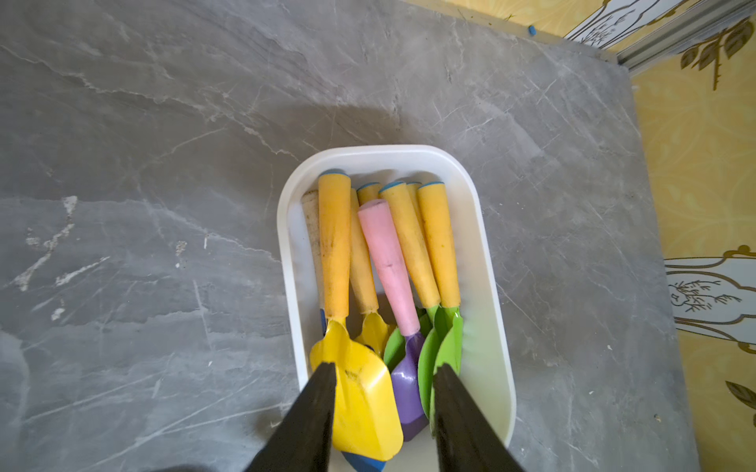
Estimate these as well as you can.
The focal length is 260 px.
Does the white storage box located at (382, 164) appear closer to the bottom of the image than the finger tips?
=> no
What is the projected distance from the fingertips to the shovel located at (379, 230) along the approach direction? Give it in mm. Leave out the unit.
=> 115
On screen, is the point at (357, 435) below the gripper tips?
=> yes
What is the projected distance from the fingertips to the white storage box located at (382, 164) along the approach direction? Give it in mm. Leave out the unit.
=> 151
